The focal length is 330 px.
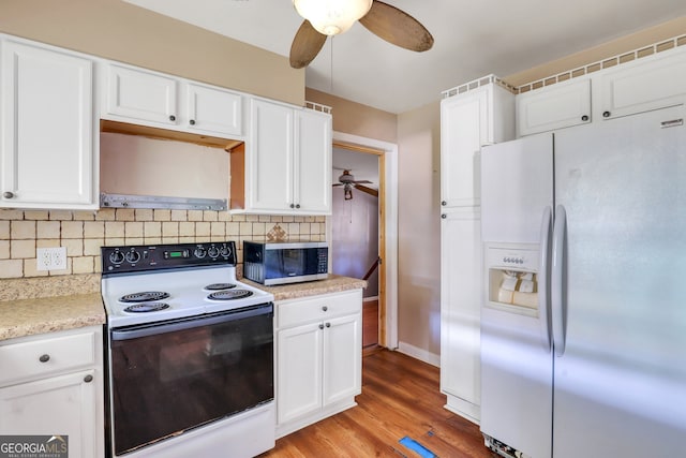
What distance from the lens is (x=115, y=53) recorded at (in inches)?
70.1

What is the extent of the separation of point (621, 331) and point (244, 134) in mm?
2261

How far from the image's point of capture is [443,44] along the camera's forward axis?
87.5 inches

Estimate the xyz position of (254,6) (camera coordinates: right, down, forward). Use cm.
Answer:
(-49, -124, 186)

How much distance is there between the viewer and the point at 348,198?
5.54 m

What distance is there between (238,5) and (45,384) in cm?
203

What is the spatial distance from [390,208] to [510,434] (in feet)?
7.37

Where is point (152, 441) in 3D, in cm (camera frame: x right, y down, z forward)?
(-89, 99, 155)

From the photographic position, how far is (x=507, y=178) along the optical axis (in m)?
1.89

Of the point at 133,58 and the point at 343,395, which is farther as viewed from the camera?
the point at 343,395

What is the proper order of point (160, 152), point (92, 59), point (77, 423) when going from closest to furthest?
point (77, 423) → point (92, 59) → point (160, 152)

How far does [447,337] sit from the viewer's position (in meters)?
2.37

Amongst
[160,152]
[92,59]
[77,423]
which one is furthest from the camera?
[160,152]

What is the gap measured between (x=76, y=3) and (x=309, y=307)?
2.04 m

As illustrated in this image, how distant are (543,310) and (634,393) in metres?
0.45

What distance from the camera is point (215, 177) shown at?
7.70 ft

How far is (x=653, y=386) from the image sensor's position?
1.39 metres

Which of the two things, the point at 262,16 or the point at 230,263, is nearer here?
the point at 262,16

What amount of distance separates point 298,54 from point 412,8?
2.44ft

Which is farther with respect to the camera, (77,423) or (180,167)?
(180,167)

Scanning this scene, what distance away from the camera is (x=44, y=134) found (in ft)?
5.17

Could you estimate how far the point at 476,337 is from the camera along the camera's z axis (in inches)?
86.4

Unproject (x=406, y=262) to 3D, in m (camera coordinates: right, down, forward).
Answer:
(0.67, 0.35, 3.49)
